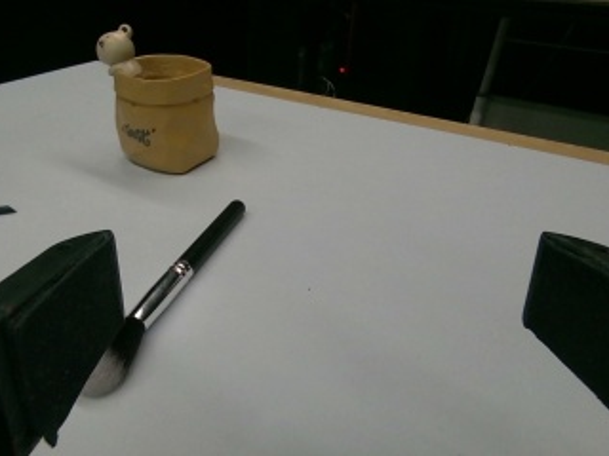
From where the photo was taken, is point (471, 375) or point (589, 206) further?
point (589, 206)

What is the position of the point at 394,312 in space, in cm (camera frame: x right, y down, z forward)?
(4.6, 4.4, 21.6)

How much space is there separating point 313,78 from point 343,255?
181.0 cm

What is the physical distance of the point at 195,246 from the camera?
238 millimetres

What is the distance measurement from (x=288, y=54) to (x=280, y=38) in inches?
2.34

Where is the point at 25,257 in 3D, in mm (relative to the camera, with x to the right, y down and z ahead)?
(-168, 18, 240)

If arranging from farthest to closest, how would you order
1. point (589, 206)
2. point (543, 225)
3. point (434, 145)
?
point (434, 145)
point (589, 206)
point (543, 225)

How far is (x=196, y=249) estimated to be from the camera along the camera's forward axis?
0.770 feet

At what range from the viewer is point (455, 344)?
0.199 m

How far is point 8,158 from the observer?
0.347m

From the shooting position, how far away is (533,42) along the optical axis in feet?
4.666

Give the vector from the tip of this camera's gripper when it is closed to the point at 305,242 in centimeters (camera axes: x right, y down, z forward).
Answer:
(-0.3, 0.3, 14.9)

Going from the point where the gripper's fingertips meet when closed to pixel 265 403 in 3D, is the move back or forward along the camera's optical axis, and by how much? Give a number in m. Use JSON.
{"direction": "forward", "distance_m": 0.057}

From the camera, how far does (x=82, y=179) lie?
1.051 feet

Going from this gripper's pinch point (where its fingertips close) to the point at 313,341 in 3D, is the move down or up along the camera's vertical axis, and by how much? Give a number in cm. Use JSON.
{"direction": "down", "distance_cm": 4.8}

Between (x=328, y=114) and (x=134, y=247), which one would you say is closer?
(x=134, y=247)

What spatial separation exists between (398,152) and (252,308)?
227mm

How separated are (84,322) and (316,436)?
0.389 ft

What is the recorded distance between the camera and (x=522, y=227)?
0.937 ft

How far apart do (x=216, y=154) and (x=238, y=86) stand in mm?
269

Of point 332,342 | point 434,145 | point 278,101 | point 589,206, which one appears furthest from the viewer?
point 278,101

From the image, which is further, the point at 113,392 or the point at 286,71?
the point at 286,71

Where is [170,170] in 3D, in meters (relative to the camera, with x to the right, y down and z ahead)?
(-0.108, -0.047, 0.327)

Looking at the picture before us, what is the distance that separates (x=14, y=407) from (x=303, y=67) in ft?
5.836

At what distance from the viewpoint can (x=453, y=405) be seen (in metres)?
0.173

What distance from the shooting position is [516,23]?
146.9cm

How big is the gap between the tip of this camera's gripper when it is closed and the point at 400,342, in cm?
10.8
